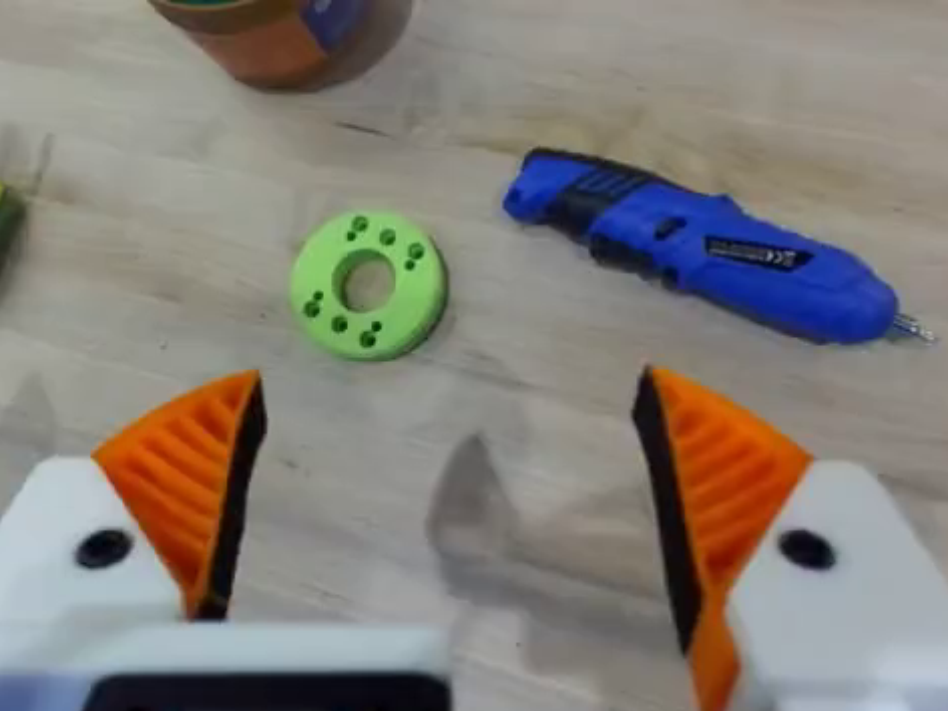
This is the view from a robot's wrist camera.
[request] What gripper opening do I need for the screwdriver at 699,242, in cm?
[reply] Just about 5.0 centimeters.
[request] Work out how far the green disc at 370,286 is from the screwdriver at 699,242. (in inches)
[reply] Straight line: 7.4 inches.
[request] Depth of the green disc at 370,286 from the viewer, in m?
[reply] Depth: 0.441 meters.
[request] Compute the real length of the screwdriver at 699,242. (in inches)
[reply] Roughly 9.2 inches at its longest.
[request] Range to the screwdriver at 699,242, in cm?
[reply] The screwdriver at 699,242 sits about 37.4 centimeters away.
